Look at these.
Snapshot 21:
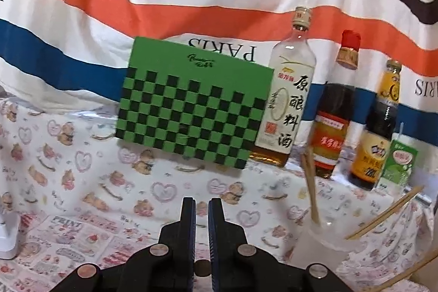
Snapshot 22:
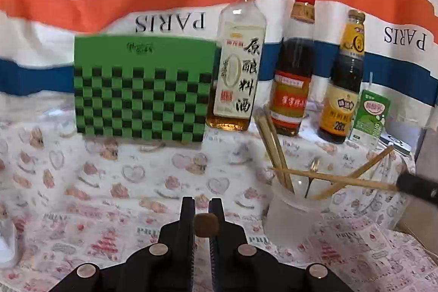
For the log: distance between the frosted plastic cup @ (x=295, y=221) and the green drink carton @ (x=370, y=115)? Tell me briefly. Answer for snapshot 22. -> My estimate is 0.267 metres.
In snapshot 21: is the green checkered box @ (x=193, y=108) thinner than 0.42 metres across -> yes
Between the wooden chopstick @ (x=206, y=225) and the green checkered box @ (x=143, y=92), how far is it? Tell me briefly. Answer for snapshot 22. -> It's about 0.213 metres.
